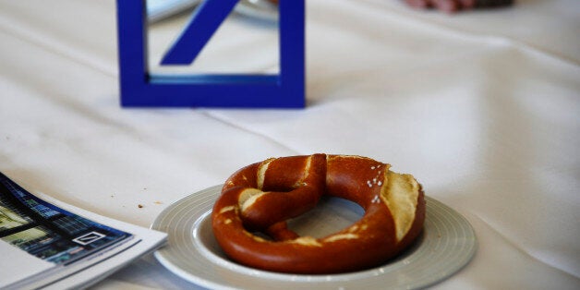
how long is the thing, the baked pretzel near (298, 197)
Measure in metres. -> 0.130m.
